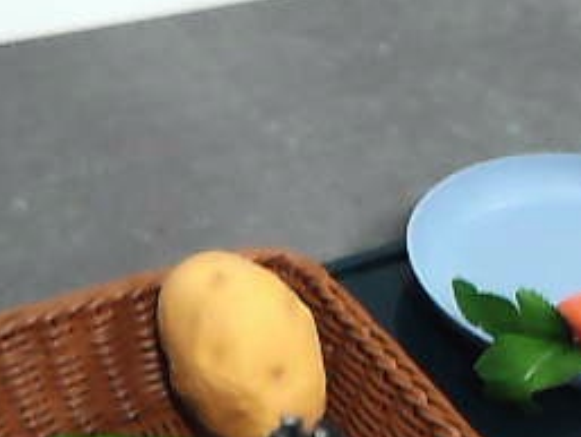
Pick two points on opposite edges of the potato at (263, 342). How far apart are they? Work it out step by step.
Actual size ~ 6.1 cm
Opposite edges: (171, 365), (316, 329)
Apparent size = sqrt((316 - 171)**2 + (365 - 329)**2) = 149 px
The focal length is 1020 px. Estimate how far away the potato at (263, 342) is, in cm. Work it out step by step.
Distance = focal length * actual size / apparent size = 1020 * 6.1 / 149 = 41.8 cm
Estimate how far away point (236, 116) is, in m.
0.704
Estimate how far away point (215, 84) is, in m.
0.740
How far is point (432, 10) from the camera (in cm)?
86.3
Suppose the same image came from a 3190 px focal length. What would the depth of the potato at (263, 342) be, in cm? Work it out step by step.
Distance = focal length * actual size / apparent size = 3190 * 6.1 / 149 = 130.6 cm
